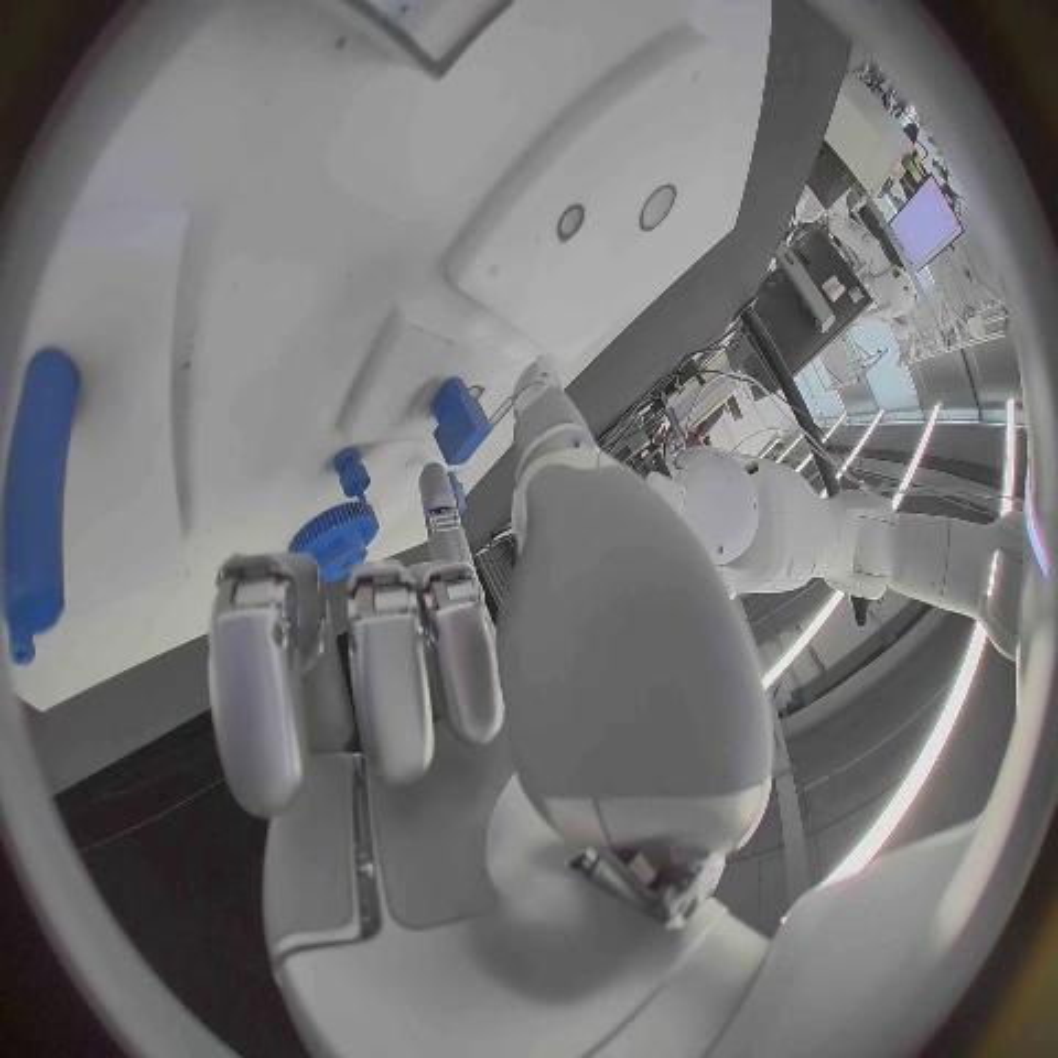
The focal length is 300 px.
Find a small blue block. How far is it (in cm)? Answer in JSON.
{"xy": [461, 430], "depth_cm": 11.7}
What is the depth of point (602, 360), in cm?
23.8
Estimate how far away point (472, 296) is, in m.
0.093
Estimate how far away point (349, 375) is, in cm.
9.3
